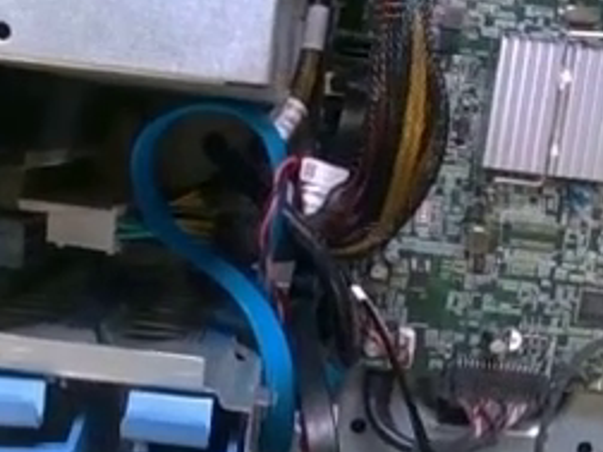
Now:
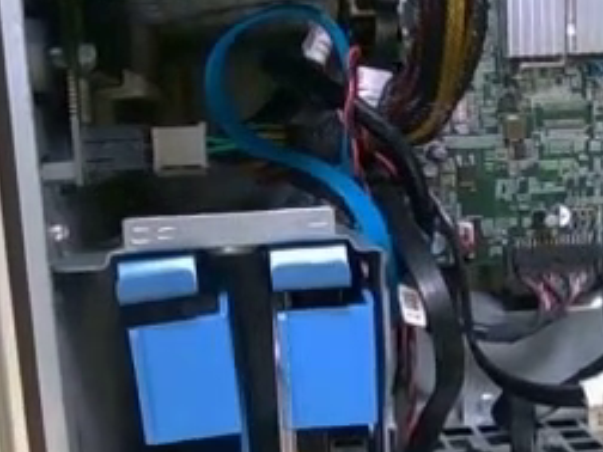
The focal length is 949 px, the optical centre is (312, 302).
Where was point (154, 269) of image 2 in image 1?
out of view
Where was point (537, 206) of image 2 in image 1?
[488, 325]
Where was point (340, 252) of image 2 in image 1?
[205, 406]
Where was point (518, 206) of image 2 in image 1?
[467, 322]
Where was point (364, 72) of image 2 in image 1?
[318, 167]
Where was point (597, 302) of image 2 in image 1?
[534, 432]
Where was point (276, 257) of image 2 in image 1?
[134, 399]
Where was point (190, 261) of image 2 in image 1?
[40, 388]
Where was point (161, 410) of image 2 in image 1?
out of view
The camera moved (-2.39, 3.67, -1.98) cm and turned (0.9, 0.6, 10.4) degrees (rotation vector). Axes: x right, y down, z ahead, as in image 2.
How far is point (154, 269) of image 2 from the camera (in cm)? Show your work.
Match in image 1: out of view, so can't triangulate
Depth ≈ 19.4 cm
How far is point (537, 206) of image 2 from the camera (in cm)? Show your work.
Match in image 1: (488, 325)
Lens distortion: small
With the camera's turn undone = (488, 325) rotated by (-0.9, -0.6, -10.4) degrees = (480, 309)
Parallax in y = 309 - 206 = 103 px
Pixels from centre = 309 - 302 = 7 px
Depth = (focal length · move down - pixels from centre · move ahead) / parallax = (949 · 3.67 - 7 · (-1.98)) / 103 = (3482.83 - (-13.86)) / 103 = 3496.69 / 103 = 33.9 cm
